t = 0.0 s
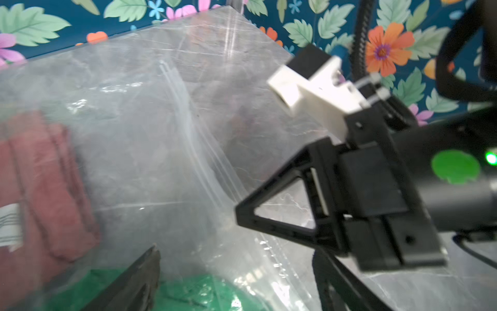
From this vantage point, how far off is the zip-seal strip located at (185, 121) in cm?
25.3 centimetres.

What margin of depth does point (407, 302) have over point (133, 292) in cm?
13.0 centimetres.

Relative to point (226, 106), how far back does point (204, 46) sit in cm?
6.2 centimetres.

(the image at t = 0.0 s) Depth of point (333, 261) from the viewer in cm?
8.0 centimetres.

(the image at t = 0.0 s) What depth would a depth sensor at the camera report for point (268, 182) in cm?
12.4 centimetres.

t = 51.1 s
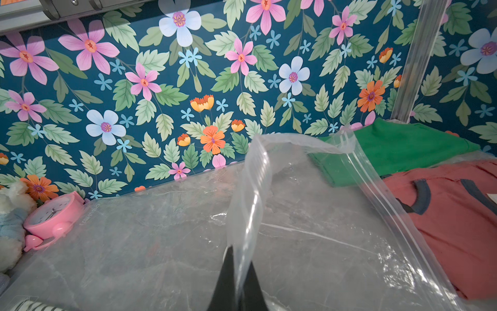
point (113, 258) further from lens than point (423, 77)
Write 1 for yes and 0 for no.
0

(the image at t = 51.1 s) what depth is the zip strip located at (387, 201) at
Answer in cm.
31.7 centimetres.

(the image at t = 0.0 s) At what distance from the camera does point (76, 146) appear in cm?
20.7 centimetres.

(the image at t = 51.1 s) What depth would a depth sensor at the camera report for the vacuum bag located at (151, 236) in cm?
35.7 centimetres.

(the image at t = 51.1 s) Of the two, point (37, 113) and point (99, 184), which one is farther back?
Point (99, 184).

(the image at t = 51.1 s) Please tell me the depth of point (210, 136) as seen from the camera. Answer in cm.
48.7 centimetres.

